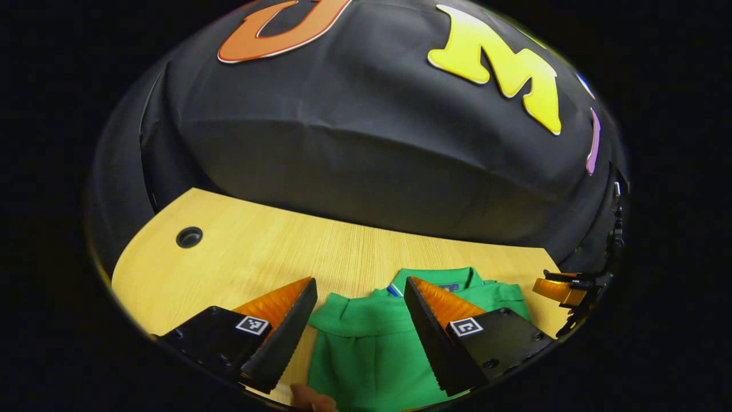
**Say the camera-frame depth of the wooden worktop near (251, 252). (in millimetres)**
~208 millimetres

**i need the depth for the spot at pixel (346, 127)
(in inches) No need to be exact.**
~9 inches

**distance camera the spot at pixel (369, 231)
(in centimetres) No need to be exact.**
~31 centimetres

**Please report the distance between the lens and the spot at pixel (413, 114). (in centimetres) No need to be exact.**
~21 centimetres

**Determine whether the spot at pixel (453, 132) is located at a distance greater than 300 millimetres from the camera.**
no

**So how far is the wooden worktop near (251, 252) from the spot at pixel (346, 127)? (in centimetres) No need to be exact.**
~23 centimetres

